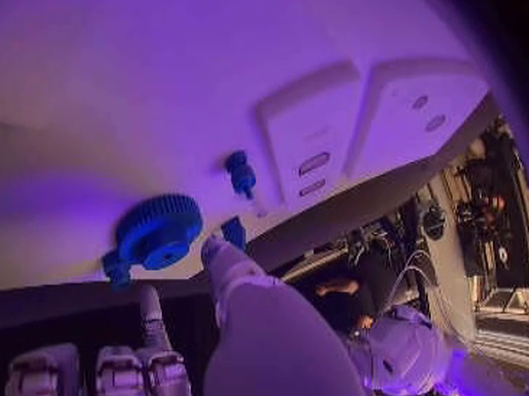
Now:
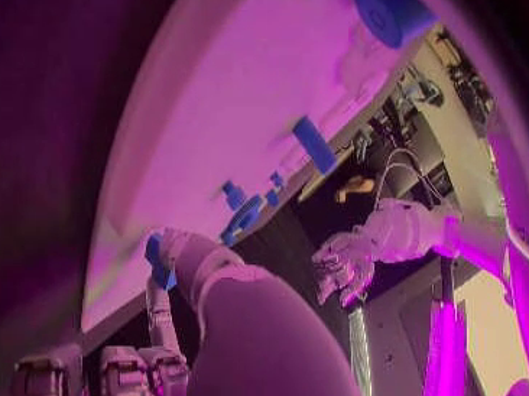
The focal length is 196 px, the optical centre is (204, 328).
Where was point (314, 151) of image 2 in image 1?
moved
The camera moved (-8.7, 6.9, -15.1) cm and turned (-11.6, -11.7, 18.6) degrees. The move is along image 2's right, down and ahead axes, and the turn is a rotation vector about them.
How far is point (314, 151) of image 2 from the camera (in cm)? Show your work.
Same point in image 1: it moved, so can't triangulate
Depth ~ 10.5 cm
